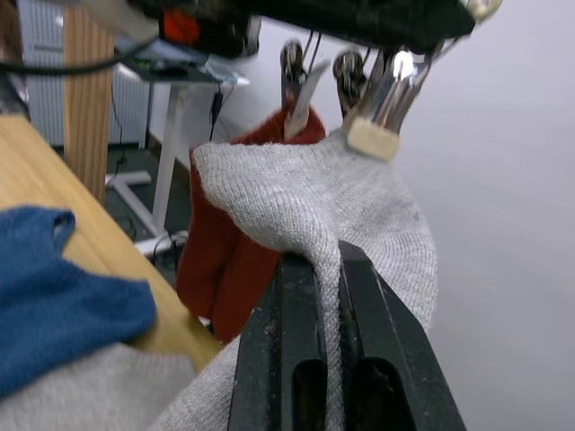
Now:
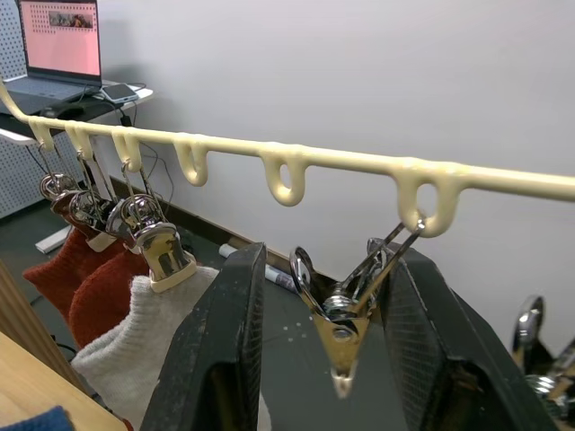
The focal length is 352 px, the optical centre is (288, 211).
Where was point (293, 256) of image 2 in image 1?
moved
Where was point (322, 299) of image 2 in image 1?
on the gripper
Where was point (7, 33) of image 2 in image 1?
out of view
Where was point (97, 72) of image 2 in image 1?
hidden
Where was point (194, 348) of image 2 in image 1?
on the gripper
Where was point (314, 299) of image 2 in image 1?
on the gripper
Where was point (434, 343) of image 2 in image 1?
on the gripper
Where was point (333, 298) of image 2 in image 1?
moved
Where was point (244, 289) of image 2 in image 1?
on the gripper
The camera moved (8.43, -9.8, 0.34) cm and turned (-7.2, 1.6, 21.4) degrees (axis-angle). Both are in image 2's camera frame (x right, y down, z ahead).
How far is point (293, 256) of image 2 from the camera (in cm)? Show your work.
In image 1: it moved, so can't triangulate
Estimated depth ≈ 9.7 cm
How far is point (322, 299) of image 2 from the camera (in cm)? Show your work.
In image 1: it moves with the camera, so can't triangulate
Estimated depth ≈ 9.1 cm
